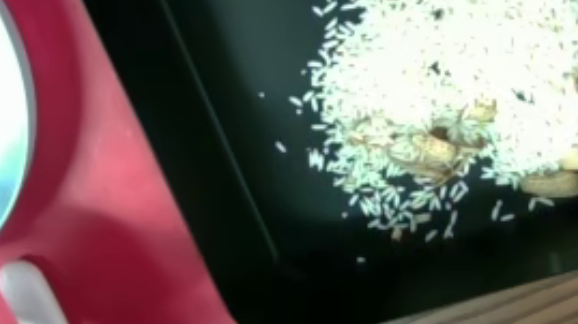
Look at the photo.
If I'm looking through this camera, how far away is pixel [467, 31] (cm)?
Answer:
Maybe 25.9 cm.
From the camera, how far is pixel [155, 256] (cm)?
Answer:
Approximately 33.2 cm.
distance from camera to pixel [41, 24] (cm)?
Answer:
Around 30.9 cm.
Please report the distance between the lens and pixel [327, 67]. I need it in cm.
Answer:
It's about 28.1 cm away.
Compute the depth of pixel [561, 104] in camera coordinates. I need it in cm.
Answer:
Somewhere near 25.8 cm.
Along the viewing direction, how far away is pixel [484, 258] (cm)?
Answer:
Estimated at 28.2 cm.
Need depth of pixel [546, 226] from the camera. I need it in cm.
Answer:
27.6 cm, roughly.
